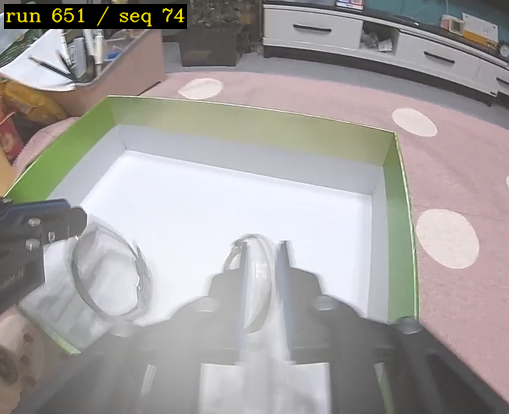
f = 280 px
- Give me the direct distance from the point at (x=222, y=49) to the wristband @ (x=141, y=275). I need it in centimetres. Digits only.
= 163.8
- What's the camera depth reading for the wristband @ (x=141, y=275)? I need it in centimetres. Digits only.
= 17.9
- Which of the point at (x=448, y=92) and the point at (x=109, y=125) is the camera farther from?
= point at (x=448, y=92)
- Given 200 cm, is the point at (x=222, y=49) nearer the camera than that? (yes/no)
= Yes.
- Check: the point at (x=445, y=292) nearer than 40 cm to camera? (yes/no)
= Yes.
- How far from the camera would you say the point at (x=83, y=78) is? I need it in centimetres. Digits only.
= 31.9
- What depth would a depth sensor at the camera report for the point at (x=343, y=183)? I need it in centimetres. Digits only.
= 24.2
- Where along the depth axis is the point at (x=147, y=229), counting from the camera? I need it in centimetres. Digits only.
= 22.5
